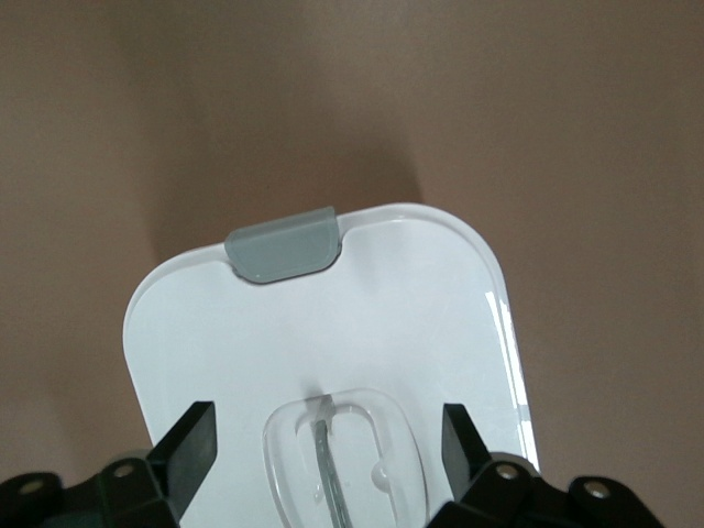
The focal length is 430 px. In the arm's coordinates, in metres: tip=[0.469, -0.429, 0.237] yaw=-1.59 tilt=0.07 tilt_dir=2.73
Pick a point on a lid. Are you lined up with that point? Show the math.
Lid: pixel (328, 369)
Spot straight below the gripper: (342, 351)
Offset right in the picture ≈ -0.009 m
Offset up in the picture ≈ -0.011 m
Picture right, in the arm's axes = (cos(yaw), sin(yaw)) = (cos(-1.59), sin(-1.59)) = (-0.019, -1.000)
Picture up, in the arm's axes = (-sin(yaw), cos(yaw)) = (1.000, -0.019)
Move = offset right * picture right + offset up * picture up = -0.009 * (-0.019, -1.000) + (-0.011) * (1.000, -0.019) = (-0.011, 0.009) m
Target = tip + move = (0.469, -0.429) + (-0.011, 0.009) = (0.458, -0.420) m
Distance to move = sqrt((-0.011)^2 + 0.009^2) = 0.014 m
Lined up (within 0.02 m)? 0.014 < 0.02, so yes
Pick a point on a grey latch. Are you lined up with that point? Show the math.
Grey latch: pixel (299, 244)
Spot straight below the gripper: (342, 351)
Offset right in the picture ≈ -0.021 m
Offset up in the picture ≈ 0.064 m
Picture right, in the arm's axes = (cos(yaw), sin(yaw)) = (cos(-1.59), sin(-1.59)) = (-0.019, -1.000)
Picture up, in the arm's axes = (-sin(yaw), cos(yaw)) = (1.000, -0.019)
Move = offset right * picture right + offset up * picture up = -0.021 * (-0.019, -1.000) + 0.064 * (1.000, -0.019) = (0.064, 0.020) m
Target = tip + move = (0.469, -0.429) + (0.064, 0.020) = (0.533, -0.409) m
Distance to move = sqrt(0.064^2 + 0.020^2) = 0.067 m
Lined up (within 0.02 m)? 0.067 >= 0.02, so no
